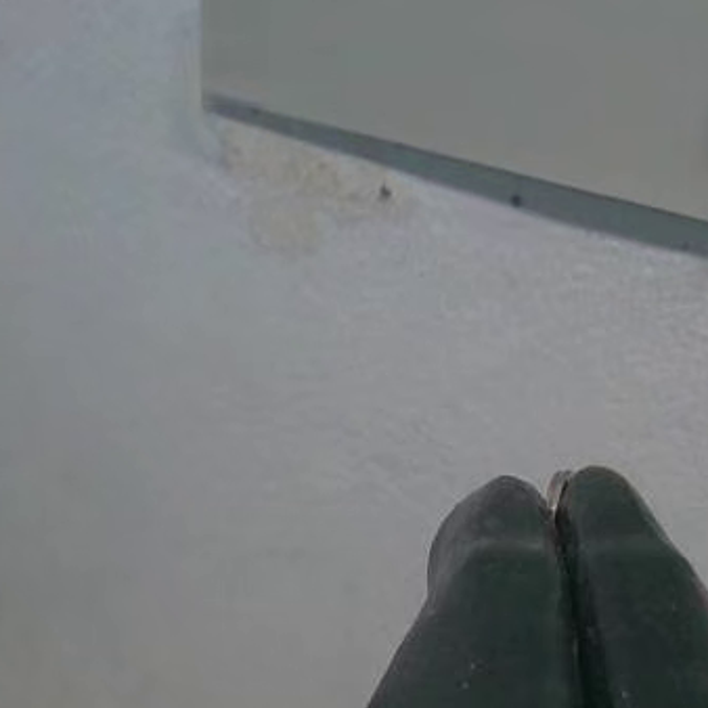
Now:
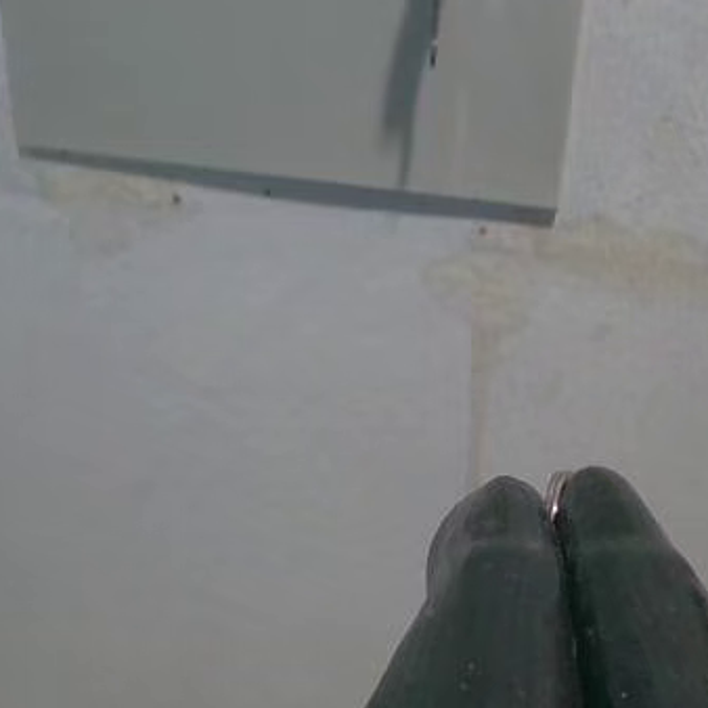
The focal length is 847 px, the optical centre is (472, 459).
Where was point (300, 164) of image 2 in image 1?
[572, 163]
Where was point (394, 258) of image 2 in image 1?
[694, 333]
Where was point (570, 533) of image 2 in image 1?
on the gripper
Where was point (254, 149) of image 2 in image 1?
[506, 131]
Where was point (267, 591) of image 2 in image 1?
out of view
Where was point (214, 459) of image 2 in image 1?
[383, 548]
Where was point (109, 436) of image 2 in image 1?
[264, 484]
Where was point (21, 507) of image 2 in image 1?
[164, 536]
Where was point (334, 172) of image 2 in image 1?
[623, 183]
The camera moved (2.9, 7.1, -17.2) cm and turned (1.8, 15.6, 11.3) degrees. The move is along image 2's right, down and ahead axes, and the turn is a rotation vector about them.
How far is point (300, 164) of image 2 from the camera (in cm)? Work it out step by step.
In image 1: (572, 163)
Lens distortion: small
With the camera's turn undone = (572, 163) rotated by (-1.8, -15.6, -11.3) degrees = (283, 198)
Disparity in y = 198 - 164 = 34 px
Pixels from centre = 198 - 459 = -261 px
Depth = (focal length * move down - pixels from centre * move ahead) / disparity = (847 * 7.1 - (-261) * (-17.2)) / 34 = (6013.7 - 4489.2) / 34 = 1524.5 / 34 = 44.8 cm
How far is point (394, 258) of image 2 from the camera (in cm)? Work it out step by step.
In image 1: (694, 333)
Lens distortion: small
With the camera's turn undone = (694, 333) rotated by (-1.8, -15.6, -11.3) degrees = (434, 346)
Disparity in y = 346 - 258 = 88 px
Pixels from centre = 346 - 459 = -113 px
Depth = (focal length * move down - pixels from centre * move ahead) / disparity = (847 * 7.1 - (-113) * (-17.2)) / 88 = (6013.7 - 1943.6) / 88 = 4070.1 / 88 = 46.3 cm
